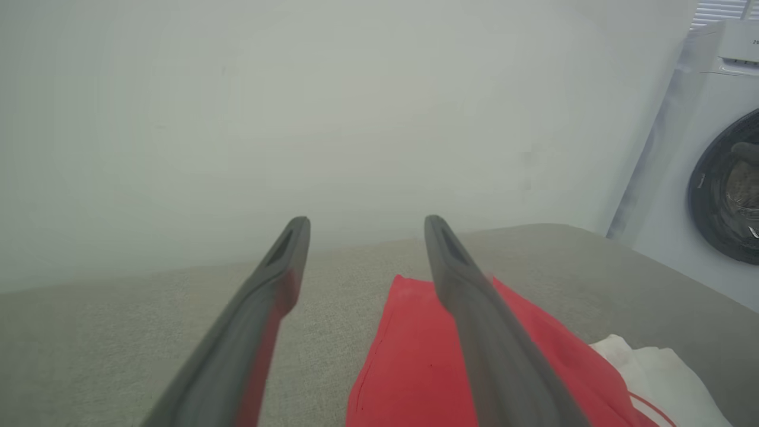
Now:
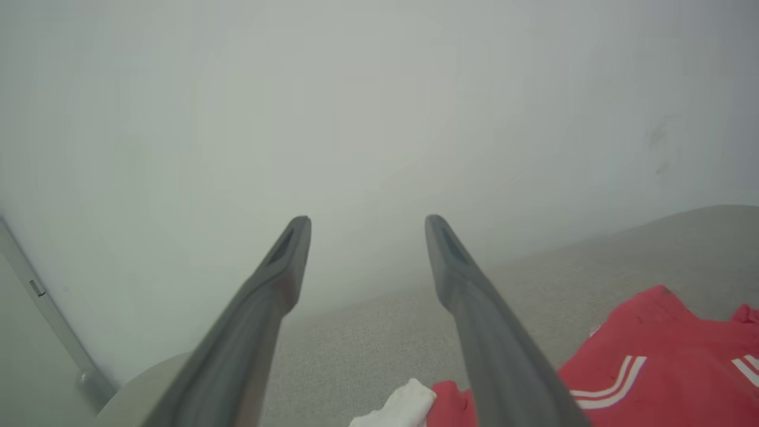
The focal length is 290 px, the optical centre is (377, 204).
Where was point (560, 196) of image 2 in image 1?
[441, 191]
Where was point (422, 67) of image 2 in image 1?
[335, 22]
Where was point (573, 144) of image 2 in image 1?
[462, 146]
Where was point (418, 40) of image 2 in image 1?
out of view
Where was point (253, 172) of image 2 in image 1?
[97, 85]
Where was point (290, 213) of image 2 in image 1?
[142, 149]
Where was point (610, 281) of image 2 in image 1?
hidden
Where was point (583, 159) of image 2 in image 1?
[468, 162]
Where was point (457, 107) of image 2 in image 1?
[363, 77]
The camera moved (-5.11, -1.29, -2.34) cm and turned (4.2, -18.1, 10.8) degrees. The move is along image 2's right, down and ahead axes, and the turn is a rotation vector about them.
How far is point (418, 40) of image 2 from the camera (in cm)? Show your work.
In image 1: out of view, so can't triangulate
Estimated depth: about 52.6 cm
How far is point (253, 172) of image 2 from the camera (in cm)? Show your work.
In image 1: (97, 85)
Lens distortion: too large to triangulate
Estimated depth: about 54.4 cm
